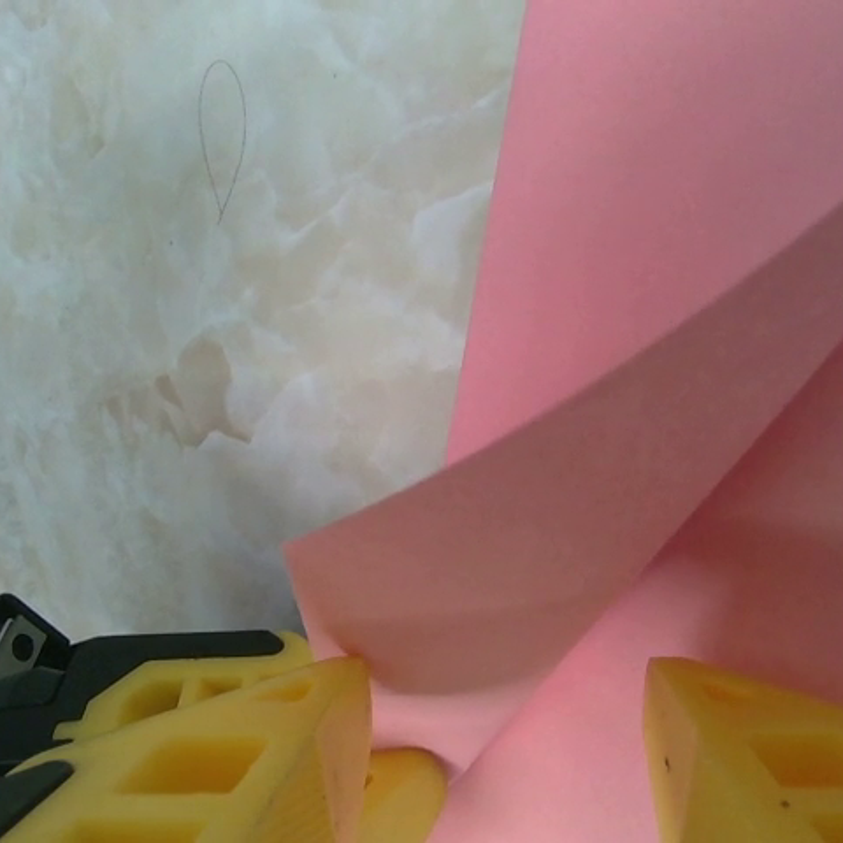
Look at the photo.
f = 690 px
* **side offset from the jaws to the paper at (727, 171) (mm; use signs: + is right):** 28
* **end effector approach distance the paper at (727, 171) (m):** 0.023
